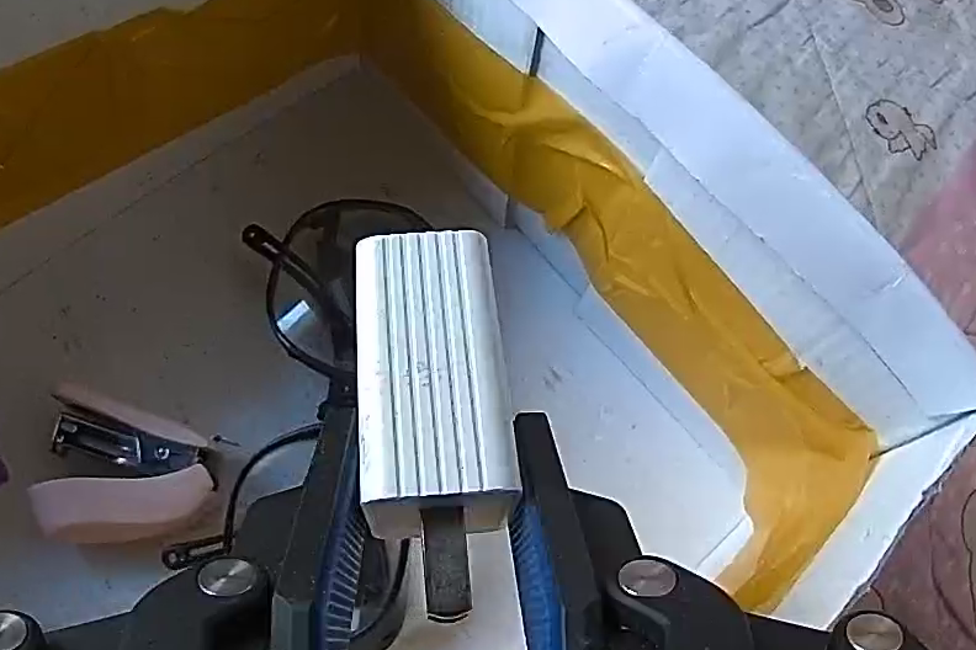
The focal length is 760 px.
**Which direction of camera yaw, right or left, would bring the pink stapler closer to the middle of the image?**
left

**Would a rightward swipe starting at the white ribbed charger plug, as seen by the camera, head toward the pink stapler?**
no

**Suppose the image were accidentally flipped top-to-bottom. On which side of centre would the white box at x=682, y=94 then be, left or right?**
right

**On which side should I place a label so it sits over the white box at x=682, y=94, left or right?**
right

